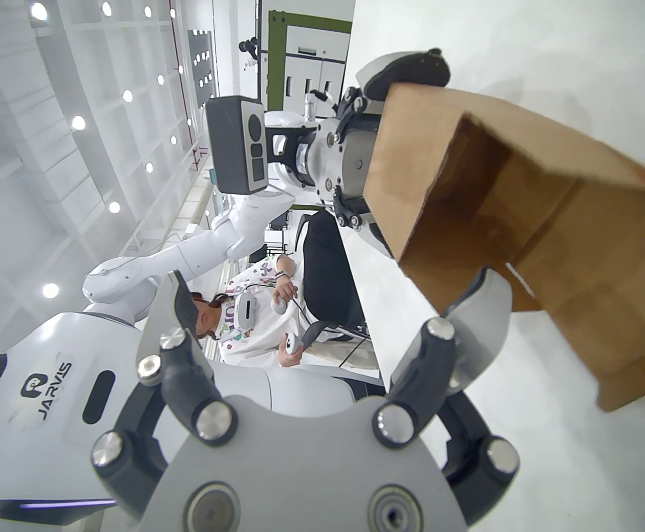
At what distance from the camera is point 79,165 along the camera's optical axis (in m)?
3.978

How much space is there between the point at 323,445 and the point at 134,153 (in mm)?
6609

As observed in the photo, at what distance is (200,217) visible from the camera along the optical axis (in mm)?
6155

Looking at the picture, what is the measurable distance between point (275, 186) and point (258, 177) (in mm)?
151

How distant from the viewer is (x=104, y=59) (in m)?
4.027

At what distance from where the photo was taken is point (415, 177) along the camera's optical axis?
0.112 metres

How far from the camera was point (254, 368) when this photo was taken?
0.493 metres

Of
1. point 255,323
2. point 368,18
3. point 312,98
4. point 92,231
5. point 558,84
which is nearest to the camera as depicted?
point 558,84

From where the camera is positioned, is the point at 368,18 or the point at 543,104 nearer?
the point at 543,104

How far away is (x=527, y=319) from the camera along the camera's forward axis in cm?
13.7

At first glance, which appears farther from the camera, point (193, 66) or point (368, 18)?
point (193, 66)

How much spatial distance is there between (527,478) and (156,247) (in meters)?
6.687

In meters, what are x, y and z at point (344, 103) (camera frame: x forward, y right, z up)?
(0.189, 0.024, 0.119)

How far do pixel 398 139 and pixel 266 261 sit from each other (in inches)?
38.64

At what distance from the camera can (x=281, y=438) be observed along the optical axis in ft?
0.180

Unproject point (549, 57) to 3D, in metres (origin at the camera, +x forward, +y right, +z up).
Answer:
(0.116, 0.131, 0.108)

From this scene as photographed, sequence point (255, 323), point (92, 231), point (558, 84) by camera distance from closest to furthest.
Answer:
point (558, 84) < point (255, 323) < point (92, 231)

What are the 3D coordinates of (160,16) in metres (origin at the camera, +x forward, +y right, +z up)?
(5.088, -3.581, 5.485)

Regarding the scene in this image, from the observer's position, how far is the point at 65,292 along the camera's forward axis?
148.17 inches

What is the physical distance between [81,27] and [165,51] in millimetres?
2267

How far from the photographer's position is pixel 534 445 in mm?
126

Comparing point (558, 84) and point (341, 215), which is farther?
point (341, 215)

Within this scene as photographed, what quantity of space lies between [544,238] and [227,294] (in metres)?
1.062
